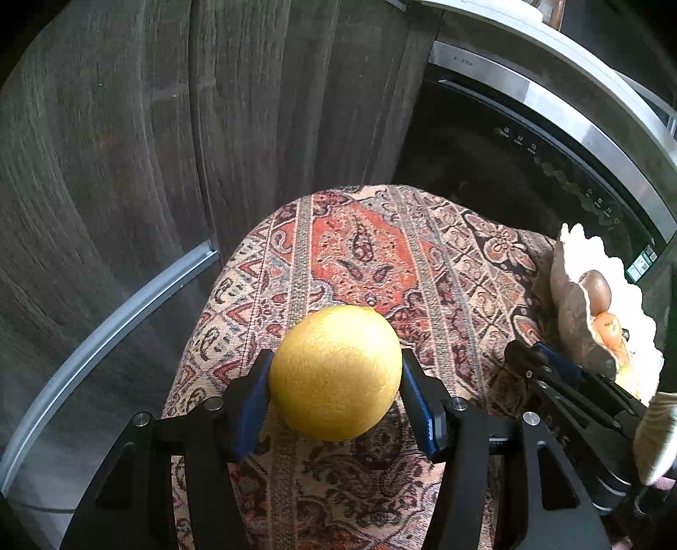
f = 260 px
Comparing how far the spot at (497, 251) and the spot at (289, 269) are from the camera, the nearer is the spot at (289, 269).
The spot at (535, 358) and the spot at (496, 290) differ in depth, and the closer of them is the spot at (535, 358).
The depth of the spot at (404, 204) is 27.8 centimeters.
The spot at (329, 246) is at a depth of 21.9 centimeters.
